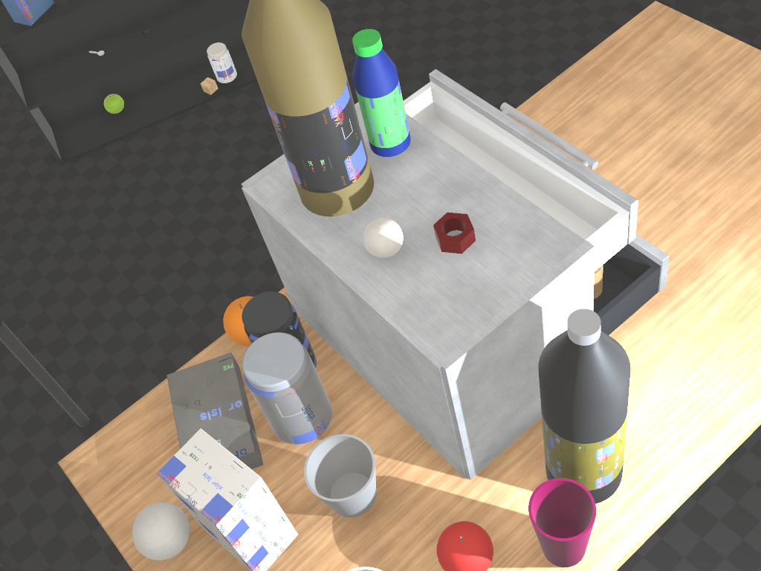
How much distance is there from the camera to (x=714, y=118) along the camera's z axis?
1378 millimetres

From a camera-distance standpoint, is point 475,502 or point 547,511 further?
point 475,502

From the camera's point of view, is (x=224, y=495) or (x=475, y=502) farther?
(x=475, y=502)

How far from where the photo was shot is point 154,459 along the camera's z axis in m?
1.200

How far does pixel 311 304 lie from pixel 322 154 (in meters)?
0.277

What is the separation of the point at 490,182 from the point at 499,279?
0.447 feet

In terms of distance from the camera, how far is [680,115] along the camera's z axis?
54.87 inches

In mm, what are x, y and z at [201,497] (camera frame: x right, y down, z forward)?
(-188, 223, 974)

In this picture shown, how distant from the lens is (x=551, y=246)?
0.972 meters

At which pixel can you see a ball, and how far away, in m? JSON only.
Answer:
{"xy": [383, 237], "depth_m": 0.969}

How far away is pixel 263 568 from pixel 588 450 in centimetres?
40.2

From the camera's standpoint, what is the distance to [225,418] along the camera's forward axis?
1.171 meters

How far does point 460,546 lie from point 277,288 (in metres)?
1.471

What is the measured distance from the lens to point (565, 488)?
3.237ft

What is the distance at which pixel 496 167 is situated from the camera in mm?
1157

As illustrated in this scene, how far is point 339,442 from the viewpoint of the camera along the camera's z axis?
1.093m

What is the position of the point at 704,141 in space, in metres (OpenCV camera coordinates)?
(0.472, -0.210, 1.355)

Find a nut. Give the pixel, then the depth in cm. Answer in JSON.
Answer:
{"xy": [451, 225], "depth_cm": 100.0}

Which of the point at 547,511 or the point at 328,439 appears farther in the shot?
the point at 328,439
